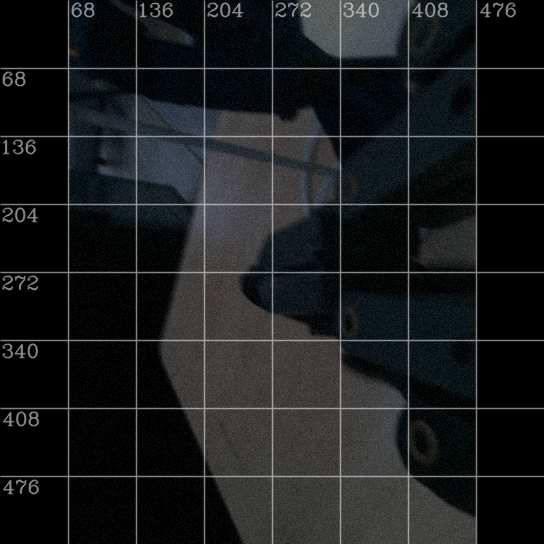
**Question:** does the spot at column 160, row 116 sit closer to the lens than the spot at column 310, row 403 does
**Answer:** No

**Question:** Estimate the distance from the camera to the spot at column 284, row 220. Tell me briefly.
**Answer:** About 0.346 metres.

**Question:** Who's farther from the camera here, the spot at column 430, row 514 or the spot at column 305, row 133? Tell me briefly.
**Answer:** My answer is the spot at column 305, row 133.

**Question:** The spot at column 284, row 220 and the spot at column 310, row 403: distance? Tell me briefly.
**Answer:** I get 0.166 metres.

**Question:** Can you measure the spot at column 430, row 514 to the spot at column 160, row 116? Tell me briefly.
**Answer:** I'd say 2.569 metres.

